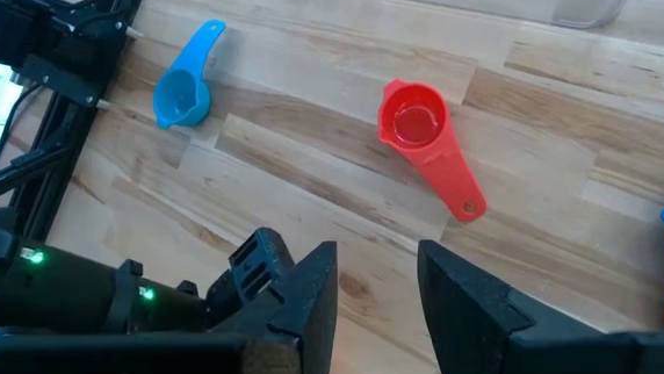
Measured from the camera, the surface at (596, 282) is 11 inches away.
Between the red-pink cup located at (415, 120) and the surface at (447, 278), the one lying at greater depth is the red-pink cup located at (415, 120).
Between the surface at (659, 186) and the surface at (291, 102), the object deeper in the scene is the surface at (291, 102).
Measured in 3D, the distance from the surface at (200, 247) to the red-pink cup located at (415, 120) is 11 inches.
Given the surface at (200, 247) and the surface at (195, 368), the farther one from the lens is the surface at (200, 247).
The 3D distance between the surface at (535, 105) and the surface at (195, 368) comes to 14 inches.
